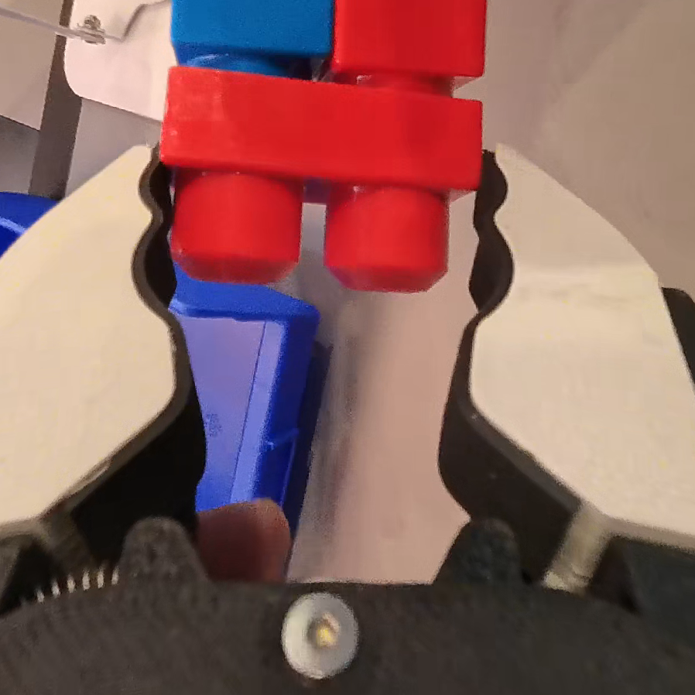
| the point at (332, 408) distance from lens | 0.35 metres |
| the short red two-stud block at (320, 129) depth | 0.11 metres |
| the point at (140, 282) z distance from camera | 0.09 metres |
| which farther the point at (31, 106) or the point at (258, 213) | the point at (31, 106) |
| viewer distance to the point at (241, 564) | 0.12 metres |
